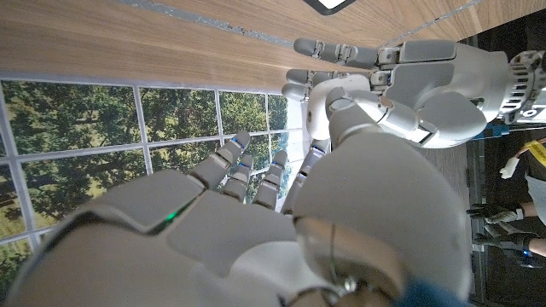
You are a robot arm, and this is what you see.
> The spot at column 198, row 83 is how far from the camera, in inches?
about 20.3 inches
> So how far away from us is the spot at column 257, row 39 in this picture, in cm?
about 35.3 centimetres
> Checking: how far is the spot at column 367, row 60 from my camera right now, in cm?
about 20.4 centimetres
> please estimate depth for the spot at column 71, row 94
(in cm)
about 37.3 centimetres
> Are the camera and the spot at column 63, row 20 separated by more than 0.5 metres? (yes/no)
no
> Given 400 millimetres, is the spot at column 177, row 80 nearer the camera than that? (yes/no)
no
